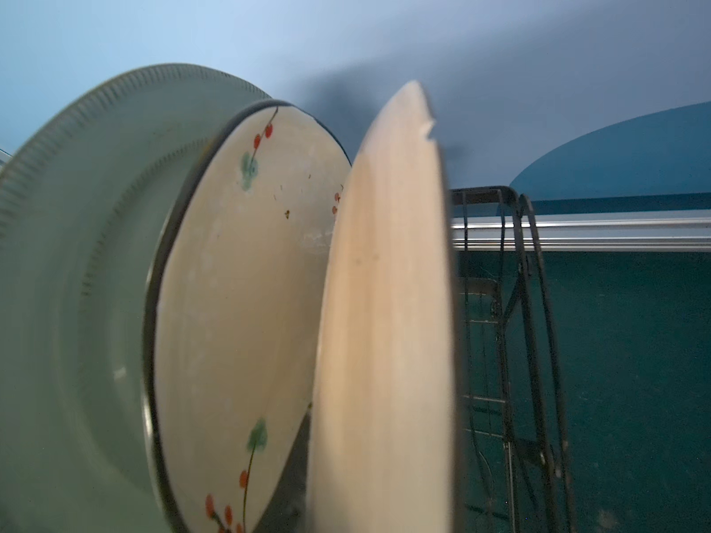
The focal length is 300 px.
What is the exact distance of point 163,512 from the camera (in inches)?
3.12

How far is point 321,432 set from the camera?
7.3cm

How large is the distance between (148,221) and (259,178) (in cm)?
4.5

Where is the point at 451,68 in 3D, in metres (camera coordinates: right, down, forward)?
(0.078, -0.154, 0.244)

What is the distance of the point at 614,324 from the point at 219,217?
1.435 feet

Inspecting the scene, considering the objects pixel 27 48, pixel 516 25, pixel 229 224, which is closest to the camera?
pixel 229 224

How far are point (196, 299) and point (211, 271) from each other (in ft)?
0.036

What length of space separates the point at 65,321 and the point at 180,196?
4.9 centimetres

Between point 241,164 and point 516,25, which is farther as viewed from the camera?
point 516,25

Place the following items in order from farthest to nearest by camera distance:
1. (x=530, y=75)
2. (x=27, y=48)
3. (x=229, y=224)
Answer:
1. (x=27, y=48)
2. (x=530, y=75)
3. (x=229, y=224)

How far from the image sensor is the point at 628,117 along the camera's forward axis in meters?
0.270

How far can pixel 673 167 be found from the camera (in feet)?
1.032

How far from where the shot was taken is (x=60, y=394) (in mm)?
82

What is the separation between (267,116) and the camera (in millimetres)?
117

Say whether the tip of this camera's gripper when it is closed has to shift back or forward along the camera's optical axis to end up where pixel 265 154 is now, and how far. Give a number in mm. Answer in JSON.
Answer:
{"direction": "forward", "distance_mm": 25}

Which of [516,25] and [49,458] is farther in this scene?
[516,25]

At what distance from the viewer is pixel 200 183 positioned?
84 millimetres

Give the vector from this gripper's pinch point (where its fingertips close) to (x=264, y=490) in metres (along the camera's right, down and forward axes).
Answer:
(-0.030, 0.043, 0.031)

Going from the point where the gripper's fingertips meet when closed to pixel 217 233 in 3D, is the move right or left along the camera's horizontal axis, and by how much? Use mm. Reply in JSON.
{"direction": "left", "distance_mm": 39}

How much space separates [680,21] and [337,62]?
0.770 feet

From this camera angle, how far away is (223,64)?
0.860ft

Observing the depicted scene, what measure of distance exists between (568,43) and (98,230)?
1.004ft

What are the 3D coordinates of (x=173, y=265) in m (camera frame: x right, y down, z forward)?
(-0.049, 0.000, 0.078)

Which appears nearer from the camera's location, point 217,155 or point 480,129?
point 217,155

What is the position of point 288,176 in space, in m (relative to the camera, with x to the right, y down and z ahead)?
(-0.034, -0.043, 0.145)

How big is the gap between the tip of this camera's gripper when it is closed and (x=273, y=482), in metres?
0.064

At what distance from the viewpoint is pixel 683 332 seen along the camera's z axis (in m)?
0.346
